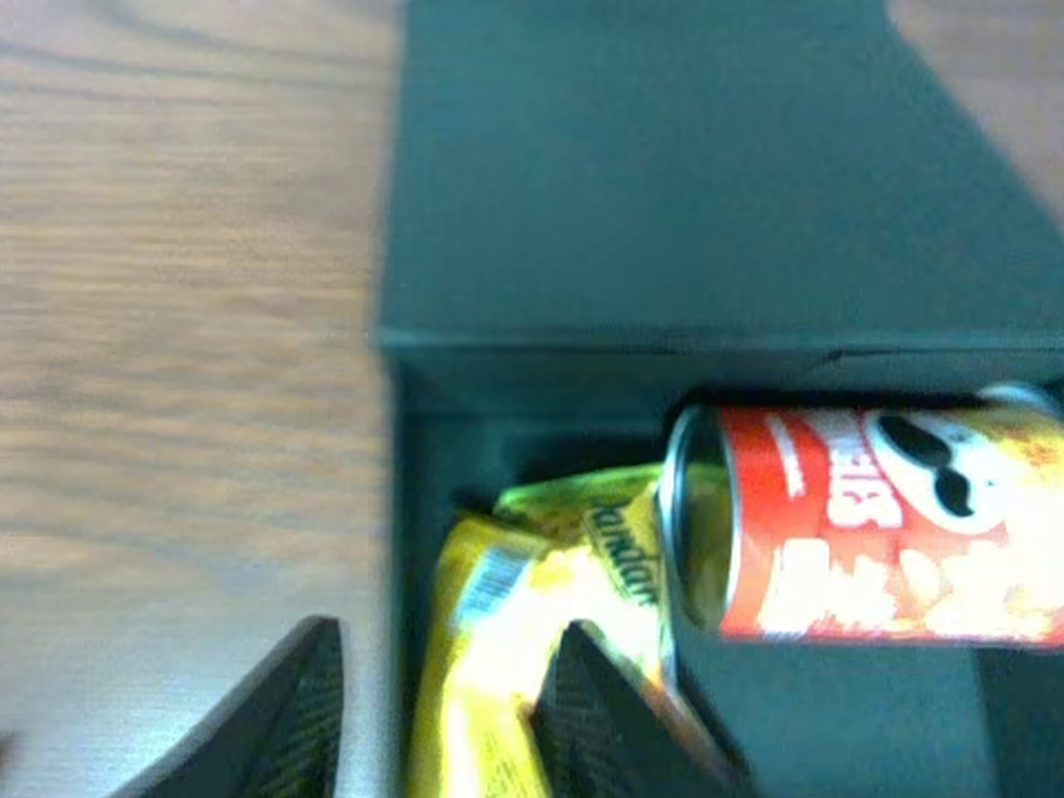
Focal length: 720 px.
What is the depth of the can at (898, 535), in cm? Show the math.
Physical size ≈ 6.4 cm
Endpoints: (898, 408), (898, 639)
Size in pixels = 639 - 408 = 231 px
Distance = focal length × physical size / size in pixels = 720 × 6.4 / 231 = 19.9 cm
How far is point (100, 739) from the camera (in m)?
0.241
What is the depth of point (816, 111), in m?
0.246
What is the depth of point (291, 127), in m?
0.290
